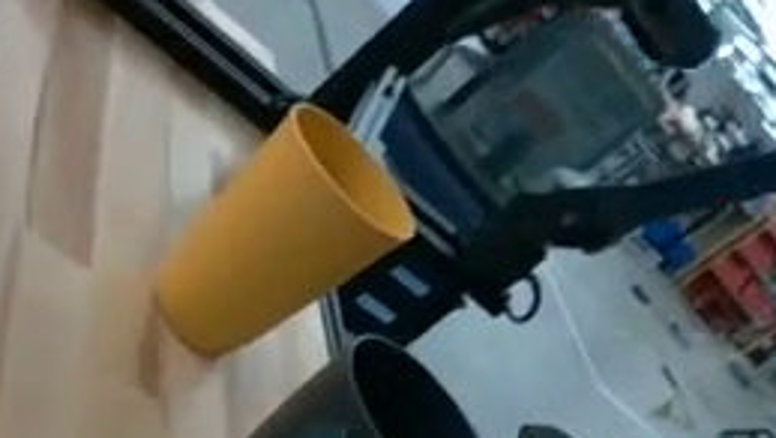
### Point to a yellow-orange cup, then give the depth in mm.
<283, 232>, 468 mm

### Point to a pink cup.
No pink cup in view.

